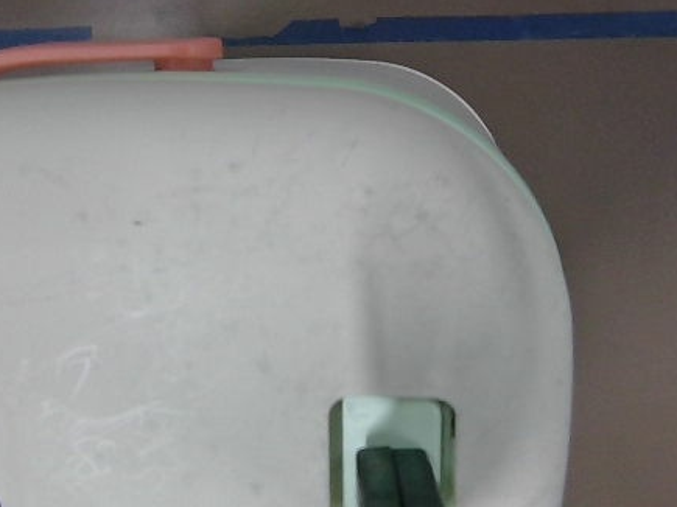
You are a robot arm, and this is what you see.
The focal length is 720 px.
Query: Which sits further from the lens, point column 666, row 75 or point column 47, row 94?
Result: point column 666, row 75
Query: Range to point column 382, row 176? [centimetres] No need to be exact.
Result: 14
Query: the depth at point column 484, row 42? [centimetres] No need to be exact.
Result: 29
